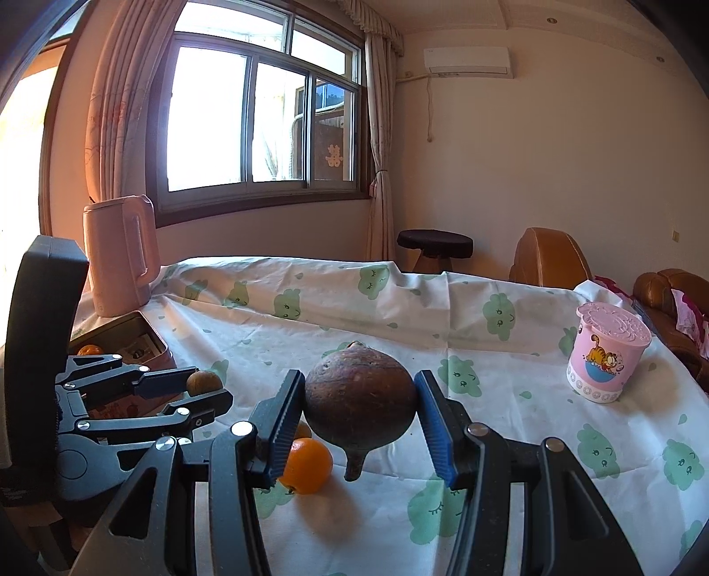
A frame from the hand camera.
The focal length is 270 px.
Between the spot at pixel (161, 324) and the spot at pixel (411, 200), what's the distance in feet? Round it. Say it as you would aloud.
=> Eight feet
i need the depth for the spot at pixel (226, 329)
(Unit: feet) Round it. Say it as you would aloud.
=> One foot
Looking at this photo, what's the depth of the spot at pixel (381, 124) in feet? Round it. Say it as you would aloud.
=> Six feet
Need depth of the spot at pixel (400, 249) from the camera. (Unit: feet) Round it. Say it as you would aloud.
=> Eight feet
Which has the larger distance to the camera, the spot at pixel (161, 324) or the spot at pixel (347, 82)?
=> The spot at pixel (347, 82)
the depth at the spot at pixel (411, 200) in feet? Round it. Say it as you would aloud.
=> Eight feet
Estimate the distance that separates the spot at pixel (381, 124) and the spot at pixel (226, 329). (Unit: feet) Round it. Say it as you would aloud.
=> Seven feet
